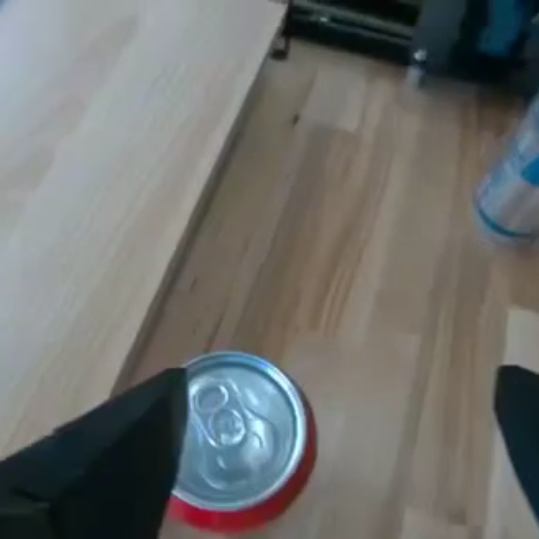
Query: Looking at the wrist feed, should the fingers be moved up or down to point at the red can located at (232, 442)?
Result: Down.
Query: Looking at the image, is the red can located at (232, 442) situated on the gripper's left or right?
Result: Left.
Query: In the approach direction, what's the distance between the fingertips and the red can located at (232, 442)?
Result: 2 in.
